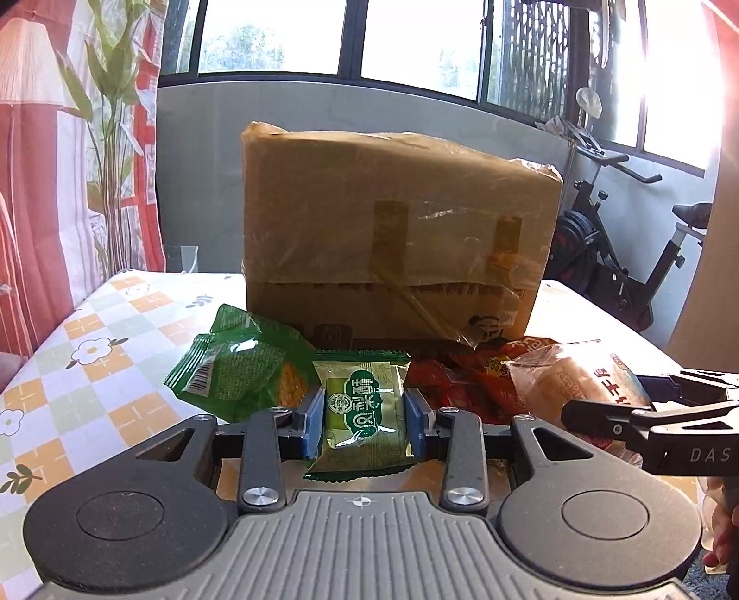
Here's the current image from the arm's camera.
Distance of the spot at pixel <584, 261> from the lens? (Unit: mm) Close to 1448 mm.
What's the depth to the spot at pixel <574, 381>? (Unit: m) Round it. 0.17 m or so.
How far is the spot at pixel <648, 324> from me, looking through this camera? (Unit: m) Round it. About 1.15 m from the camera.
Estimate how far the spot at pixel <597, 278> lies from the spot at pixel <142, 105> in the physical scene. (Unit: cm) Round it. Best guess: 184 cm.
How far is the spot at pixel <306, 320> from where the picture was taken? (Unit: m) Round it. Its depth is about 0.31 m.
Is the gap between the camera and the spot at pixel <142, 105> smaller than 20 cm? No.
